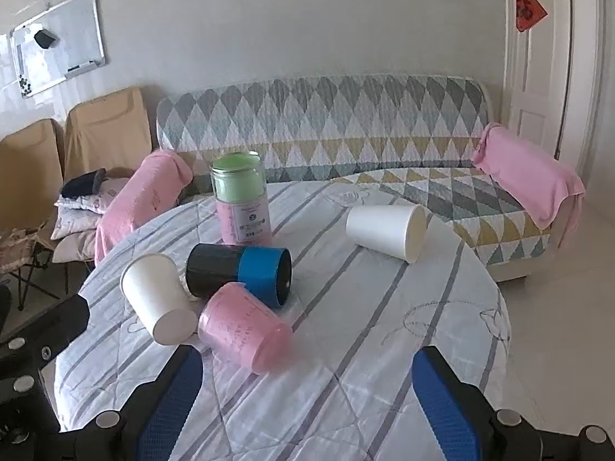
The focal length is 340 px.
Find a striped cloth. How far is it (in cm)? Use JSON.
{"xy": [304, 459], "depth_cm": 23.2}
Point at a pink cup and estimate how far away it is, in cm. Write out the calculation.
Position in the image: (236, 324)
Opposite edges: (208, 301), (277, 361)
Apparent span = sqrt((277 - 208)^2 + (361 - 301)^2) = 91 px
Actual span: about 8.0 cm
Depth = focal length * actual span / apparent span = 340 * 8.0 / 91 = 29.9 cm
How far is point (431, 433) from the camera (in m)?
0.237
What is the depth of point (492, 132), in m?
1.349
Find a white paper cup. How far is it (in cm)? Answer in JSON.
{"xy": [151, 285], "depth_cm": 32.7}
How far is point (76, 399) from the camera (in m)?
0.277
